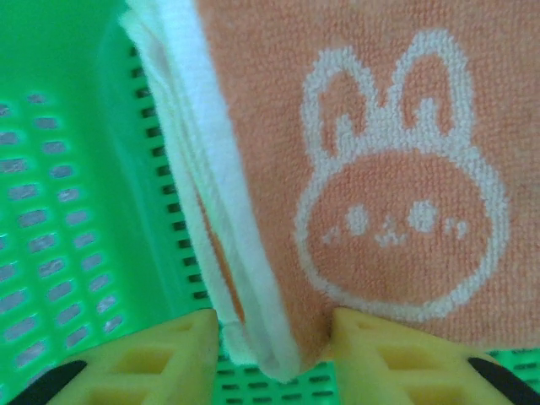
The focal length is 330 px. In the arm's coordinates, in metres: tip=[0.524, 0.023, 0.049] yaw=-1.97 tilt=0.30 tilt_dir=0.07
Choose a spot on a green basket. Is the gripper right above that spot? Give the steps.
Green basket: pixel (59, 212)
Spot straight below the gripper: (274, 323)
Gap right in the image ≈ -0.063 m
Gap up in the image ≈ 0.030 m
Image right, in the arm's axes = (cos(yaw), sin(yaw)) = (cos(-1.97), sin(-1.97)) = (-0.389, -0.921)
Image up, in the arm's axes = (-sin(yaw), cos(yaw)) = (0.921, -0.389)
Move = gap right · image right + gap up · image up = -0.063 · (-0.389, -0.921) + 0.030 · (0.921, -0.389) = (0.052, 0.046) m
Goal = tip + move = (0.524, 0.023) + (0.052, 0.046) = (0.576, 0.069) m
Length of the move = √(0.052² + 0.046²) = 0.069 m
Lined up (within 0.02 m)? 0.069 ≥ 0.02, so no
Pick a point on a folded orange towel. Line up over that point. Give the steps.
Folded orange towel: pixel (380, 152)
Spot straight below the gripper: (274, 323)
Gap right in the image ≈ 0.025 m
Gap up in the image ≈ 0.049 m
Image right, in the arm's axes = (cos(yaw), sin(yaw)) = (cos(-1.97), sin(-1.97)) = (-0.389, -0.921)
Image up, in the arm's axes = (-sin(yaw), cos(yaw)) = (0.921, -0.389)
Move = gap right · image right + gap up · image up = 0.025 · (-0.389, -0.921) + 0.049 · (0.921, -0.389) = (0.035, -0.042) m
Goal = tip + move = (0.524, 0.023) + (0.035, -0.042) = (0.559, -0.019) m
Length of the move = √(0.035² + (-0.042)²) = 0.055 m
Lined up to begin with (within 0.02 m)? 0.055 ≥ 0.02, so no
